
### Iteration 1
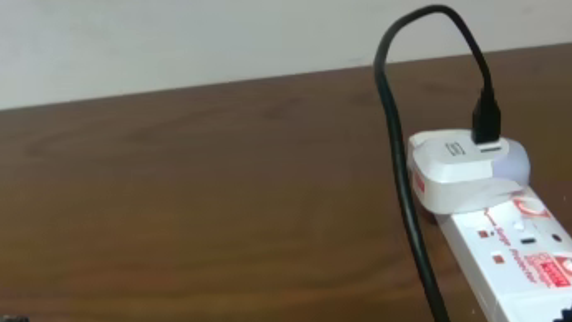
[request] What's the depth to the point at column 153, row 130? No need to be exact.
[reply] 536 millimeters, roughly.
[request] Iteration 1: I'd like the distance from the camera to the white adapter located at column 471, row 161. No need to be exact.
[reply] That's 332 millimeters.

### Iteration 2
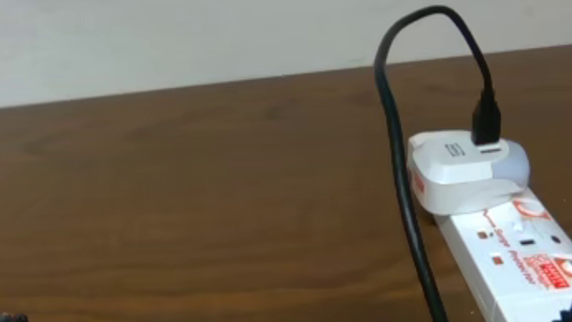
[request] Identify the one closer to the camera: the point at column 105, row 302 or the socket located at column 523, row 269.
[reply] The socket located at column 523, row 269 sits closer.
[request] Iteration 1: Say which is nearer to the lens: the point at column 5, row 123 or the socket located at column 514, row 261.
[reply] The socket located at column 514, row 261 is closest.
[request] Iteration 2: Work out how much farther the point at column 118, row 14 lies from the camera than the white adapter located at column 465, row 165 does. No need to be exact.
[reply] 238 millimeters, approximately.
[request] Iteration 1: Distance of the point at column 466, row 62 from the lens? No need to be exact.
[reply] Approximately 606 millimeters.
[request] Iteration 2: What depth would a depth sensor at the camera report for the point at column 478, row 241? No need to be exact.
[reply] 316 millimeters from the camera.
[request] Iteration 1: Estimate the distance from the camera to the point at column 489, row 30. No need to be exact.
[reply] Depth: 605 millimeters.
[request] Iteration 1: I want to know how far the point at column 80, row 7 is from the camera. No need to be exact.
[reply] It's about 564 millimeters away.
